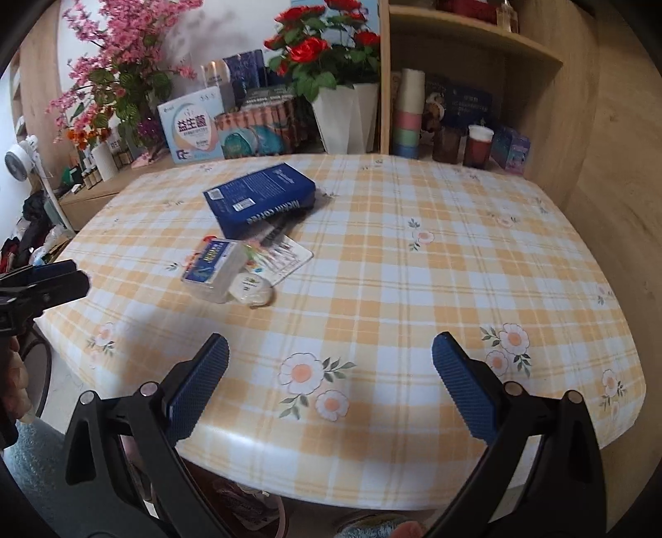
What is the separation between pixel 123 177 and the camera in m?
0.804

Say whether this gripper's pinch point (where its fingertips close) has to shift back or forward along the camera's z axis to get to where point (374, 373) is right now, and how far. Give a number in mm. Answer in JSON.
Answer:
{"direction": "forward", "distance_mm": 71}

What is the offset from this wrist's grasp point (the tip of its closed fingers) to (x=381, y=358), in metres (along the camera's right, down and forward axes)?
(0.042, 0.045, 0.081)

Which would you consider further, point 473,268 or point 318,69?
point 318,69

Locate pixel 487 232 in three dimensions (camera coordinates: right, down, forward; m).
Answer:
(0.232, -0.049, 0.328)

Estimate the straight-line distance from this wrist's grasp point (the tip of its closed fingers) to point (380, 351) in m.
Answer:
0.103

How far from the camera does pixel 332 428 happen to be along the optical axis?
168 millimetres

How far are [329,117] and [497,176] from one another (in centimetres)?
41.6

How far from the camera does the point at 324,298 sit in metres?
0.261

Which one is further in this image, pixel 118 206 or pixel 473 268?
pixel 118 206

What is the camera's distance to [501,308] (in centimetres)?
23.3

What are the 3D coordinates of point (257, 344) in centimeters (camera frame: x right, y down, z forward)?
(-6.9, 7.5, 22.4)

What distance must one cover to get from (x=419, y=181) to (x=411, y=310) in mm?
294

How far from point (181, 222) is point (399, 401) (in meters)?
0.424

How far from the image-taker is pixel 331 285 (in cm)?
27.3

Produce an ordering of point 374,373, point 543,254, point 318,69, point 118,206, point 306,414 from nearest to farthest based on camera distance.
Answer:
point 306,414, point 374,373, point 543,254, point 318,69, point 118,206

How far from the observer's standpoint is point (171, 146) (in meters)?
0.692

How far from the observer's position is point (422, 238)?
32.3cm

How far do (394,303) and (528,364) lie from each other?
0.161 m

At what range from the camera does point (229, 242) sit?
29.1 centimetres

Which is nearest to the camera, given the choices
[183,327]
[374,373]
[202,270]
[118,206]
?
[374,373]

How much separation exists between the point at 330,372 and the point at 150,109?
125.6cm

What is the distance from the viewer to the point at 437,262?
0.289 m

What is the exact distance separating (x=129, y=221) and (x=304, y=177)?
407 millimetres

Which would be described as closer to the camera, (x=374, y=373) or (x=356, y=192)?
(x=374, y=373)

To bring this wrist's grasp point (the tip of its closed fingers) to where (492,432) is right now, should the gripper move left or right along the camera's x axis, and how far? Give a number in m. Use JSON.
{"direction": "right", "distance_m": 0.047}

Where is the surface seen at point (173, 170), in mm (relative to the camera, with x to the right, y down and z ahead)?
(-462, -277, 606)
